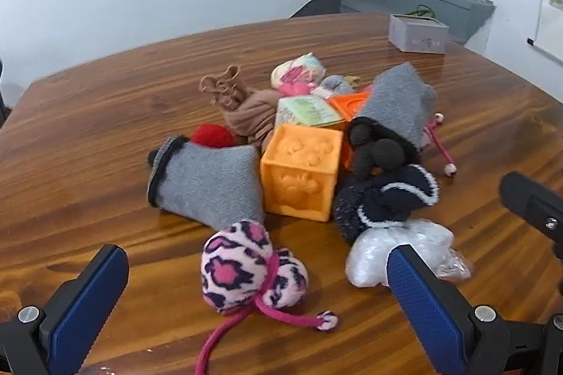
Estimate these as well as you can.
What is the depth value of the grey knit sock at 208,185?
Options: 82 centimetres | 44 centimetres | 23 centimetres
-> 23 centimetres
The orange cube at 302,157 and the grey knit sock at 208,185: distance?
Options: 14 centimetres | 2 centimetres | 7 centimetres | 4 centimetres
-> 7 centimetres
Does the orange cube at 302,157 fit in 8 centimetres of space side to side?
Options: Yes | No
-> Yes
